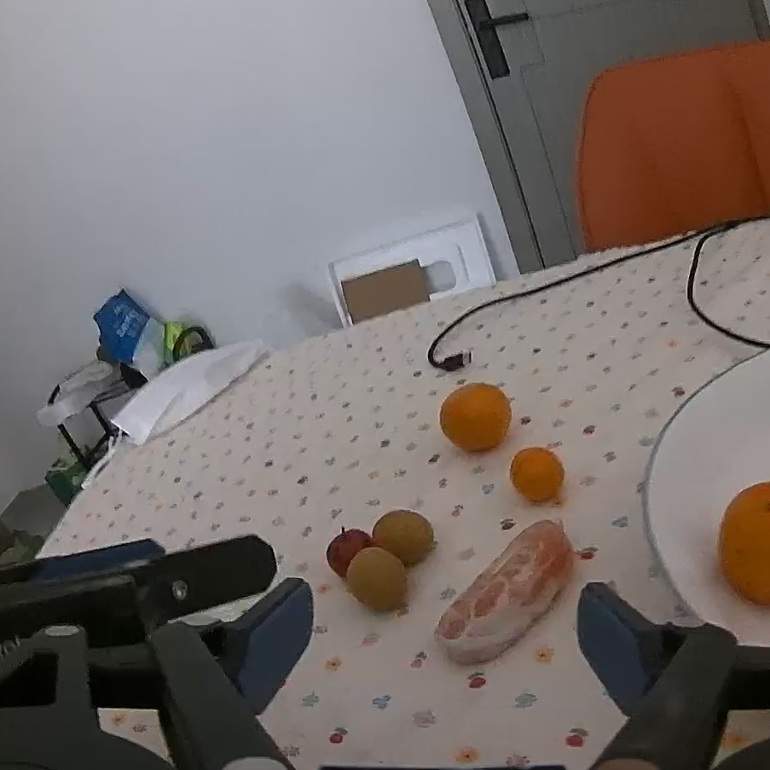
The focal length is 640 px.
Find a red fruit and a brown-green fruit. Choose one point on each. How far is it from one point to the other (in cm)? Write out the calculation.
Red fruit: at (347, 544), depth ≈ 28.8 cm
Brown-green fruit: at (404, 532), depth ≈ 28.2 cm
Gap in the image plane ≈ 2.8 cm
Depth gap = 28.8 - 28.2 = 0.6 cm
Distance = √(gap in the image plane² + depth gap²) = √(2.8² + 0.6²) = 2.9 cm
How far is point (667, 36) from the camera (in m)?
1.362
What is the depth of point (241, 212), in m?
1.740
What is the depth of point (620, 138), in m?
0.651
